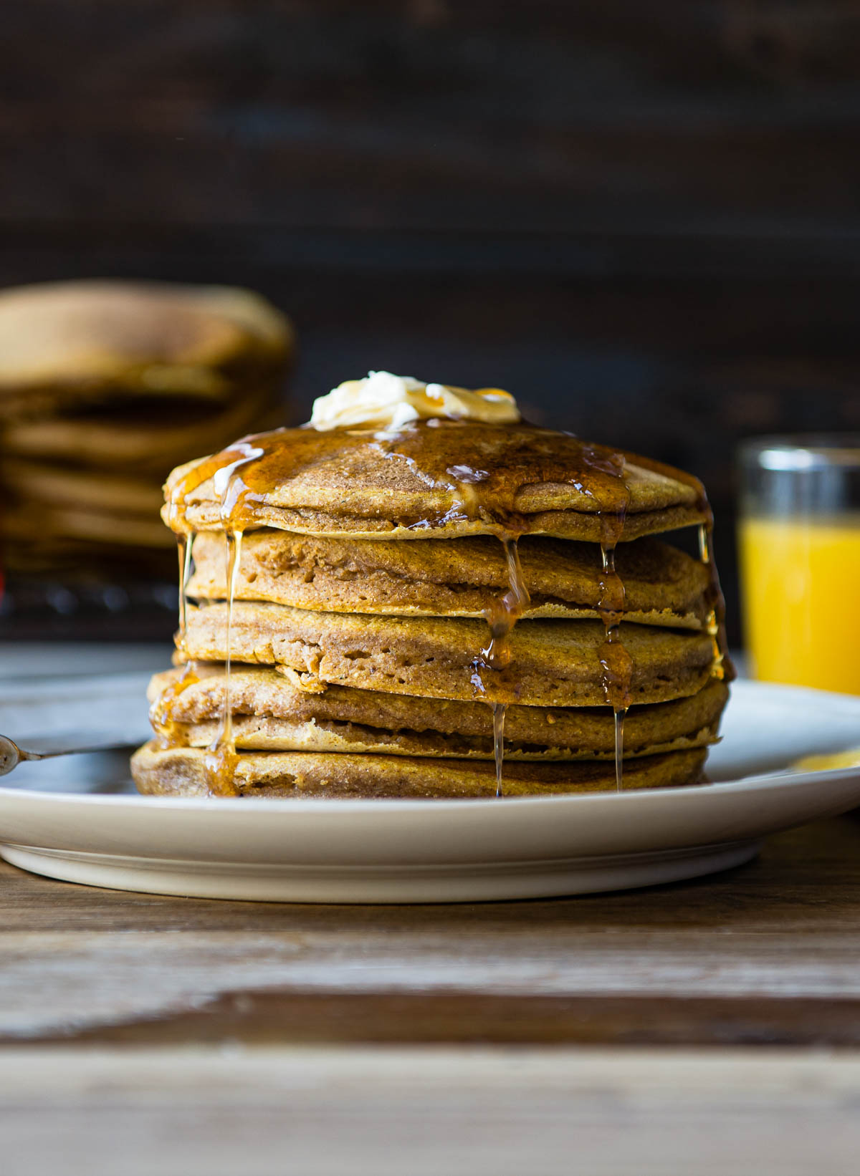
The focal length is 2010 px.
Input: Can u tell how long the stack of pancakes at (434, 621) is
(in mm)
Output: roughly 107mm
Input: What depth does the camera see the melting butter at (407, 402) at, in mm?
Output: roughly 428mm
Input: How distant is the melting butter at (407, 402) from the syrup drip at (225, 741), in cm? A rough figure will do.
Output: roughly 8cm
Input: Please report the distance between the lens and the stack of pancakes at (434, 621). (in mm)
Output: roughly 398mm
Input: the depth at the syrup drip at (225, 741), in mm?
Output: roughly 405mm
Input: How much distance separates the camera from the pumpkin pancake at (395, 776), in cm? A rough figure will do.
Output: roughly 39cm
